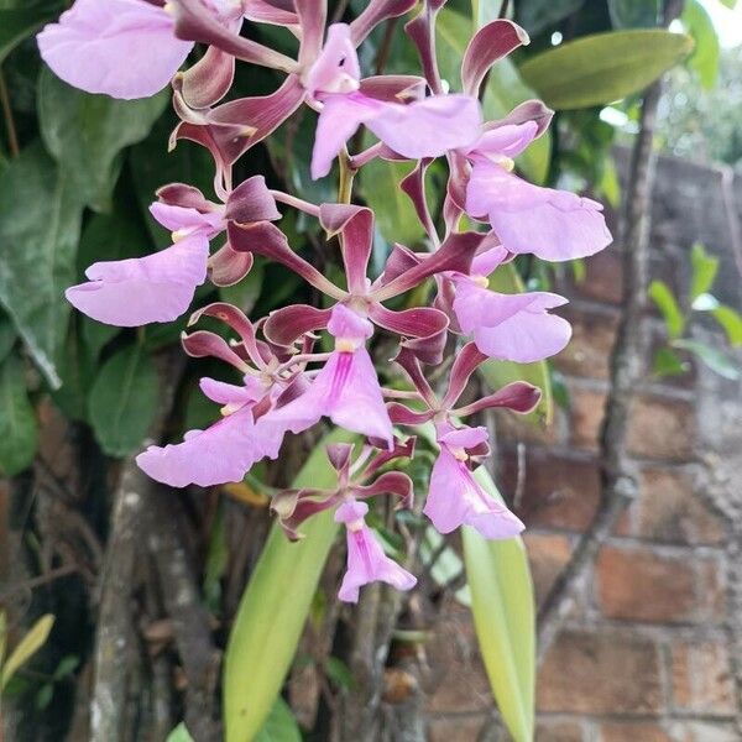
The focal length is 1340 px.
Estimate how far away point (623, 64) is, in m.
0.718
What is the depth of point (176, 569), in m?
0.817
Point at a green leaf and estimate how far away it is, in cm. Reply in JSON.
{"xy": [604, 66], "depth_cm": 71.7}
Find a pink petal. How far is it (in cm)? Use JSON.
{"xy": [144, 285], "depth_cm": 37.7}
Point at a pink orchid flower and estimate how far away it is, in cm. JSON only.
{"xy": [174, 262], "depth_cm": 37.7}
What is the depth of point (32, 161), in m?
0.744
